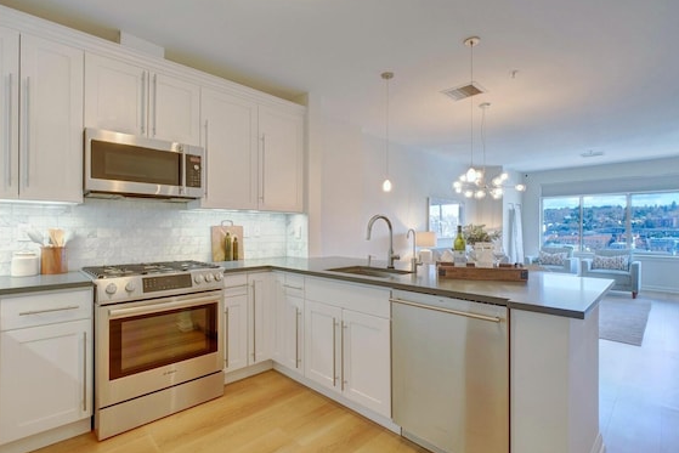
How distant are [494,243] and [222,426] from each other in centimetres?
217

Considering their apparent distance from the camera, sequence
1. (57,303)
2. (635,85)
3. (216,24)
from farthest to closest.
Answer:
(635,85) → (216,24) → (57,303)

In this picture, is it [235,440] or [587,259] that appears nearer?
[235,440]

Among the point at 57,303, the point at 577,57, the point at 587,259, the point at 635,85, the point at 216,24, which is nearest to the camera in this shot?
the point at 57,303

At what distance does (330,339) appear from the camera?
2474 millimetres

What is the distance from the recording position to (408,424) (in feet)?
6.62

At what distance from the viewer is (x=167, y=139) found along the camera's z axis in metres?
2.65

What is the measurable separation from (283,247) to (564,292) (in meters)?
2.72

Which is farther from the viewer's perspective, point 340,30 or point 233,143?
point 233,143

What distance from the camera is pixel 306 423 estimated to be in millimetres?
2259

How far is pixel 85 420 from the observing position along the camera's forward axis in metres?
2.12

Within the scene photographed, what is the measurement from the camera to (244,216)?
3501 mm

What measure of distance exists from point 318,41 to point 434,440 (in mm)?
2754

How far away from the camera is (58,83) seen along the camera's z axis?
7.13 ft

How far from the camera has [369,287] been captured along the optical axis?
2224 mm

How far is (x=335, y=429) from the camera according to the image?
2200 millimetres

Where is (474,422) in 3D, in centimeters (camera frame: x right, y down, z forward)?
(66, 96, 172)

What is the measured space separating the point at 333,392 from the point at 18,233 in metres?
2.44

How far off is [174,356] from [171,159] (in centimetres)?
143

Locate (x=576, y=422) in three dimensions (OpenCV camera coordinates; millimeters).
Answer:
(1038, 860, 1550)

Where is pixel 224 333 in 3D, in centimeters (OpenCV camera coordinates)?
(-89, 82, 264)

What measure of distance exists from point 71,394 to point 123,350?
0.34 metres

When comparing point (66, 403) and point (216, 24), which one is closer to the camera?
point (66, 403)
